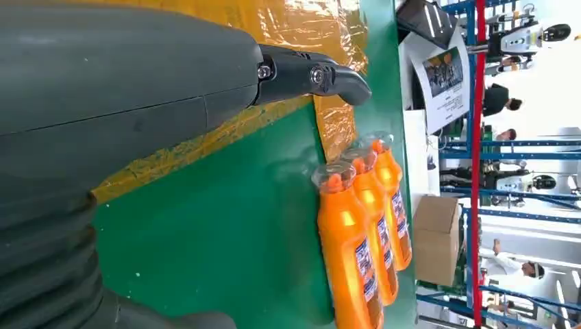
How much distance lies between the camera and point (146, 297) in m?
0.213

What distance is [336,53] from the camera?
450 millimetres

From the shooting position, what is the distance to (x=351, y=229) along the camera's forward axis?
394 millimetres

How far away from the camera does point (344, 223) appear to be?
1.284ft
